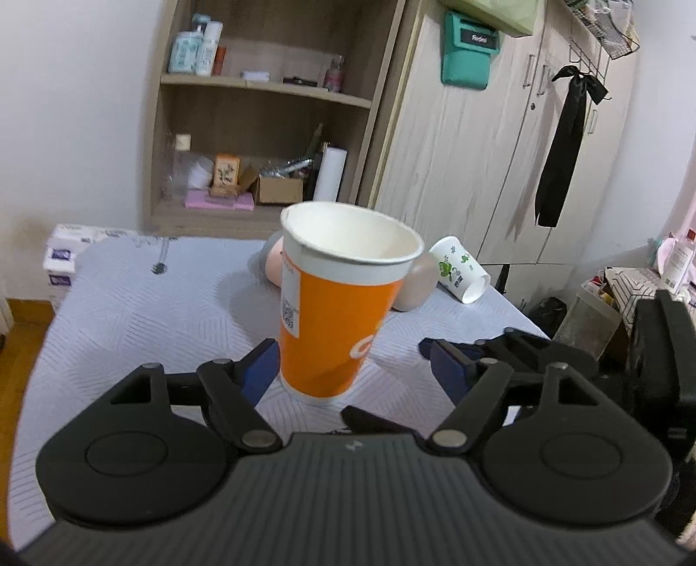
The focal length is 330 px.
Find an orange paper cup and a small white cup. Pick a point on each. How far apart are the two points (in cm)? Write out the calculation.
Orange paper cup: at (346, 258), depth: about 16.5 cm
Small white cup: at (462, 276), depth: about 42.3 cm
Gap in the image plane: about 15.3 cm
Depth gap = 42.3 - 16.5 = 25.8 cm
Straight-line distance = sqrt(gap in the image plane^2 + depth gap^2) = sqrt(15.3^2 + 25.8^2) = 30.0 cm
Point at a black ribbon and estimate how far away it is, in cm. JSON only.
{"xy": [557, 175], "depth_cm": 75.0}
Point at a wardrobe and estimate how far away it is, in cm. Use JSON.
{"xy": [457, 166], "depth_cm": 76.0}
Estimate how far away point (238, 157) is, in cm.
82.2
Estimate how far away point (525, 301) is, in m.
1.256
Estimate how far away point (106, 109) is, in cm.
69.7
